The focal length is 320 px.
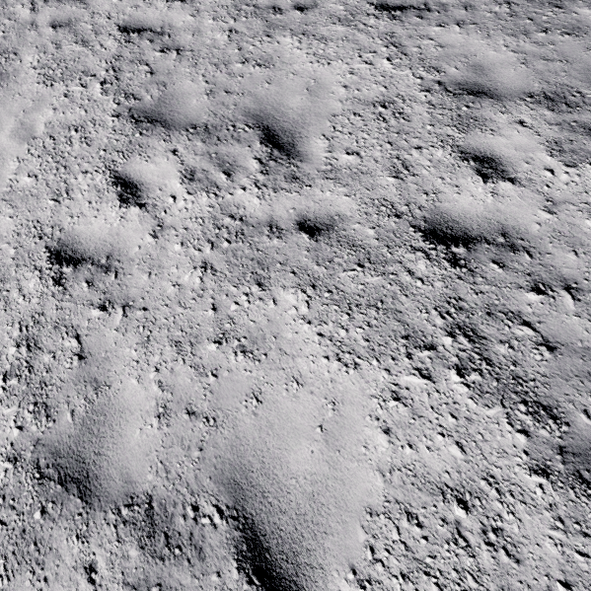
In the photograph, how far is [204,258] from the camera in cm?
336

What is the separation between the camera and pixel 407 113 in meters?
3.85

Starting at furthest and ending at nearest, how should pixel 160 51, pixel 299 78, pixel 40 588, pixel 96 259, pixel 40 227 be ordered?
1. pixel 160 51
2. pixel 299 78
3. pixel 40 227
4. pixel 96 259
5. pixel 40 588

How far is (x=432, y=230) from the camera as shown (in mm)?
3199

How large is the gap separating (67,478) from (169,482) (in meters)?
0.88

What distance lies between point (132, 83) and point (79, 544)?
216 inches

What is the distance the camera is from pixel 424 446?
239cm

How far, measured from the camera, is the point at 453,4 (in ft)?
15.4

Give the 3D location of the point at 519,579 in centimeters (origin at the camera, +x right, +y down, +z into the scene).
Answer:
(138, 176, 203)

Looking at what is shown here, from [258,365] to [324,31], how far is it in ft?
16.5

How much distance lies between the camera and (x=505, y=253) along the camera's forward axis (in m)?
3.00

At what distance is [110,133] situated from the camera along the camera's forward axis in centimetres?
416

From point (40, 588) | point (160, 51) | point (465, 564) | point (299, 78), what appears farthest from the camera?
point (160, 51)

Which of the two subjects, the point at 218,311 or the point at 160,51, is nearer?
the point at 218,311

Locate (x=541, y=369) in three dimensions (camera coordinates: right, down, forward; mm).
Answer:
(1914, 575, 2521)

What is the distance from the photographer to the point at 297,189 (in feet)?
11.8

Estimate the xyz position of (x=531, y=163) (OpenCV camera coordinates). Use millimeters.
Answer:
(2516, -1416, 3397)

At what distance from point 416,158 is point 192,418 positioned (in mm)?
3558

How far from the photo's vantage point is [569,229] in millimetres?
3045

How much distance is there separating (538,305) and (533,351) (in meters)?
0.44

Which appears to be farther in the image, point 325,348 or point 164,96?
point 164,96

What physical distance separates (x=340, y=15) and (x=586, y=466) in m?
6.22
